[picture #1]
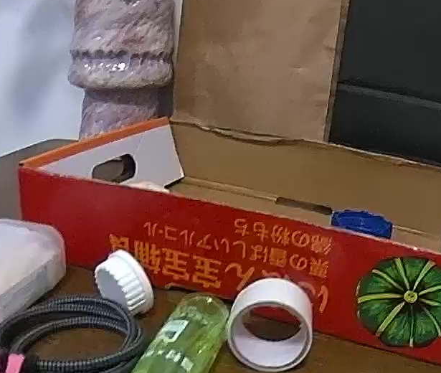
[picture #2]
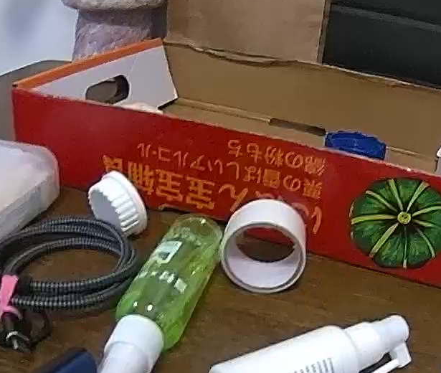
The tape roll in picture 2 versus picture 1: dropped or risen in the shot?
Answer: Risen.
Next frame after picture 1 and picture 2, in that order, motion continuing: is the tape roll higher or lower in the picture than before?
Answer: Higher.
